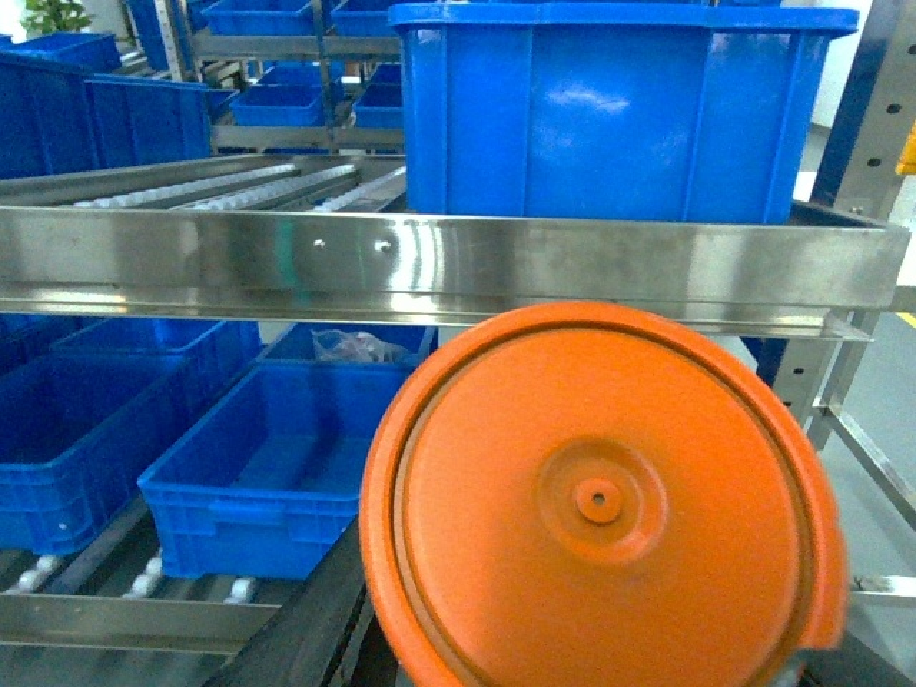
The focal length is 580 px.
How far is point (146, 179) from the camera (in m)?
0.933
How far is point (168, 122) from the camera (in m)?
1.128
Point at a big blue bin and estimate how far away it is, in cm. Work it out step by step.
Pixel: (601, 116)
Opposite edges: (402, 112), (810, 112)
Span in the image = 810 - 402 = 408 px
Physical span ≈ 32.1 cm
Depth = focal length · physical span / span in the image = 580 · 32.1 / 408 = 45.6 cm
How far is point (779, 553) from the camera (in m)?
0.065
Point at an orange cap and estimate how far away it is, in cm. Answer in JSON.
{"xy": [601, 501], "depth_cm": 6.5}
